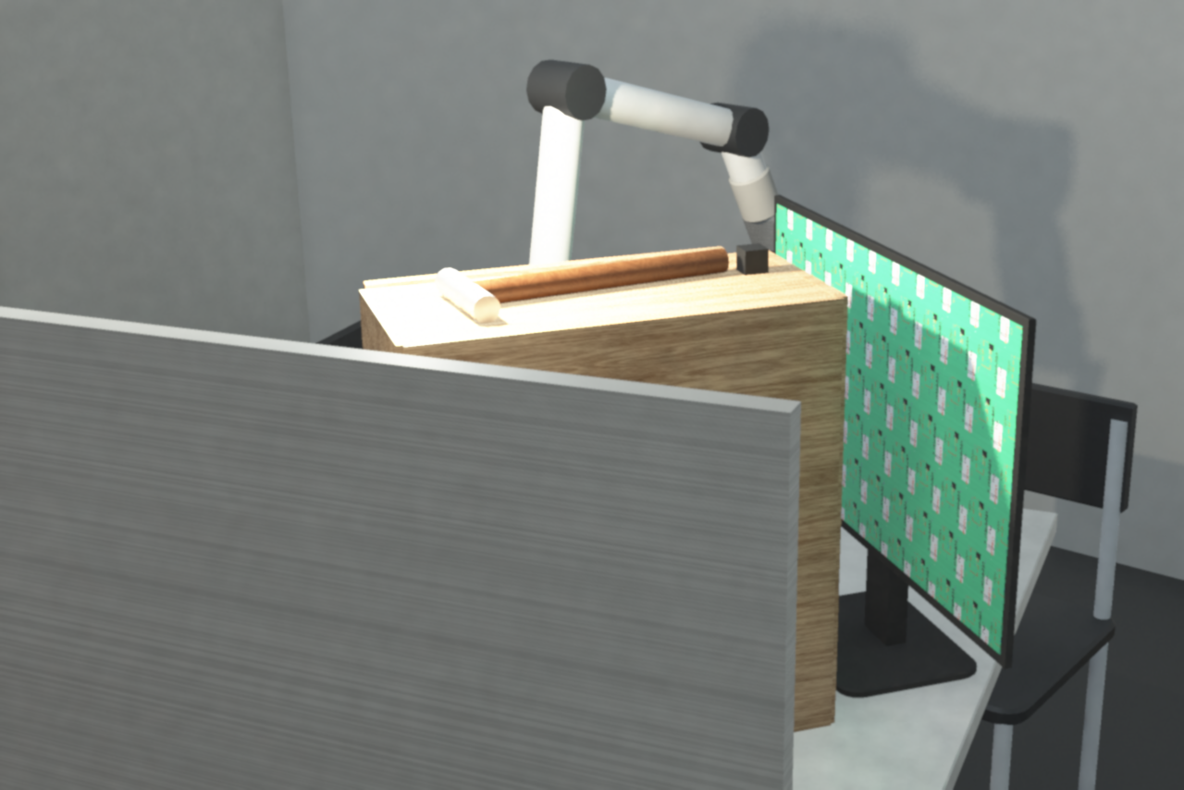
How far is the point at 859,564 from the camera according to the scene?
2069 mm

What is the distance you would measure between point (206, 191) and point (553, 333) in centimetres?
413.9

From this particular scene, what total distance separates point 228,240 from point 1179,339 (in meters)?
3.12

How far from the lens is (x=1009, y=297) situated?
4.06 metres

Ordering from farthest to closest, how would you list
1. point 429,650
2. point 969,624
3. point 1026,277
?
point 1026,277, point 969,624, point 429,650

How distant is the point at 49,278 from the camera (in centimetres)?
497.1

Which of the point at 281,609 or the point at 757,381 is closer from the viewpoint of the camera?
the point at 281,609

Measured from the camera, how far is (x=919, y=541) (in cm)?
170.9

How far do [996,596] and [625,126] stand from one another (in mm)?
3278

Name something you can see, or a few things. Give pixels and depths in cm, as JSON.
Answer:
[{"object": "block", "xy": [752, 259], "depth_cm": 163.1}, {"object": "monitor", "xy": [922, 456], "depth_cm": 168.1}]

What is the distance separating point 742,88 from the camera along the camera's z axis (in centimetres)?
439.8

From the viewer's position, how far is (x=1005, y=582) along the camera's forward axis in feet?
5.08

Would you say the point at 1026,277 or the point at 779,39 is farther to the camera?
the point at 779,39

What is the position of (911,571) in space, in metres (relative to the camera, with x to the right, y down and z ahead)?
(0.342, 0.189, 1.736)

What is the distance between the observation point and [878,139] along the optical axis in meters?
4.18

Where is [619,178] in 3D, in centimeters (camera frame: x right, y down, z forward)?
(8.0, -63.5, 475.2)

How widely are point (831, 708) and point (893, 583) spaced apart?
0.625 feet

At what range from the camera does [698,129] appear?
218.6 centimetres
